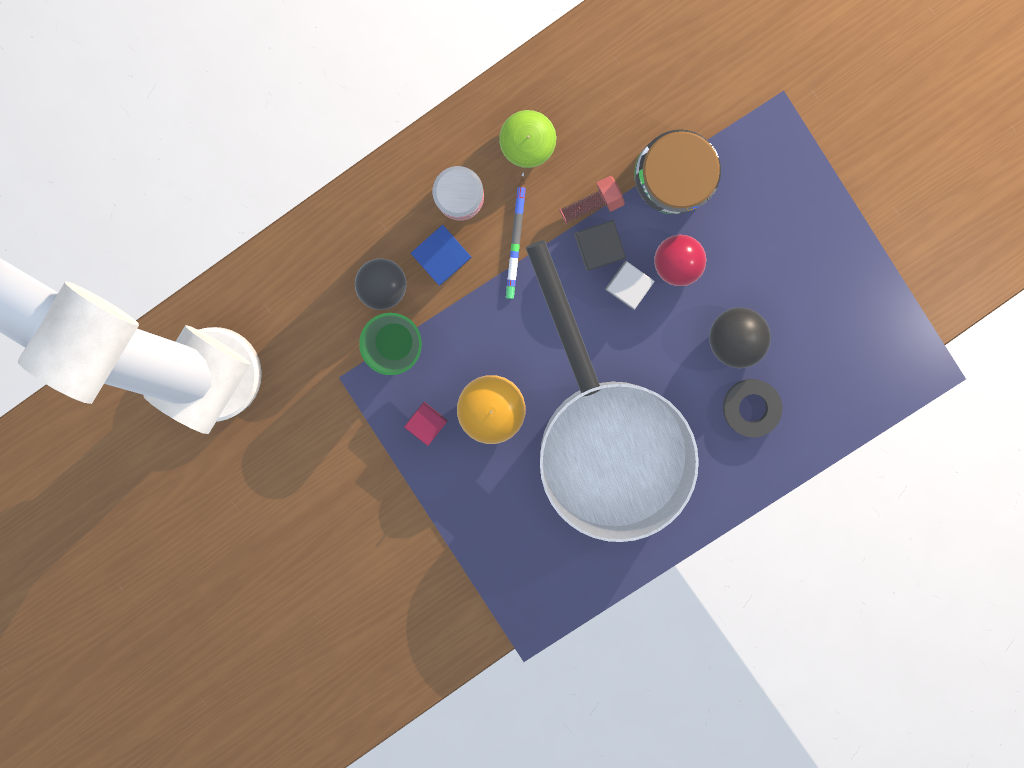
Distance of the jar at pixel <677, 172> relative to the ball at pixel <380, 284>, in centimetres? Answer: 34
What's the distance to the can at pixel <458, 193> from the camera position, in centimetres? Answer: 208
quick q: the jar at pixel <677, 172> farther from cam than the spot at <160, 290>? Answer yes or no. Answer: no
